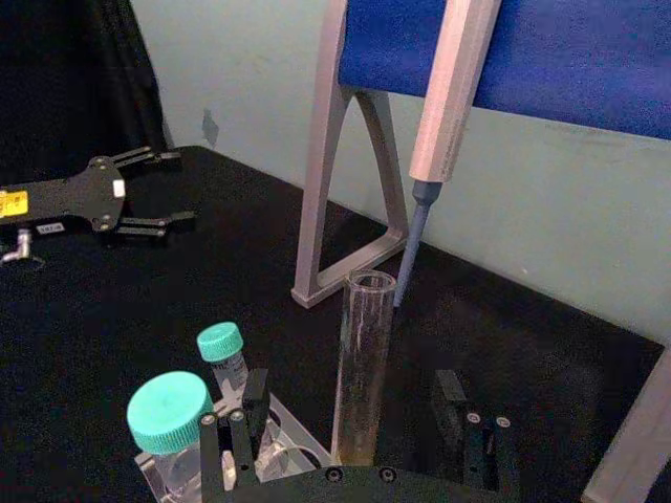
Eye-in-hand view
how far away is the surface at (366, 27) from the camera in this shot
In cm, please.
29.7 centimetres

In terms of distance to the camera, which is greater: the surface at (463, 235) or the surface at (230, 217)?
The surface at (230, 217)

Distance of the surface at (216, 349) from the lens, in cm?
20.6 centimetres

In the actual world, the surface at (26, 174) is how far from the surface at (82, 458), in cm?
76.9 centimetres

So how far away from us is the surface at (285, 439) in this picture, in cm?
23.2 centimetres

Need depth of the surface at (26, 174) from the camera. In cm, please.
83.2 centimetres

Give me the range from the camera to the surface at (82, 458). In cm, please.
28.5 centimetres

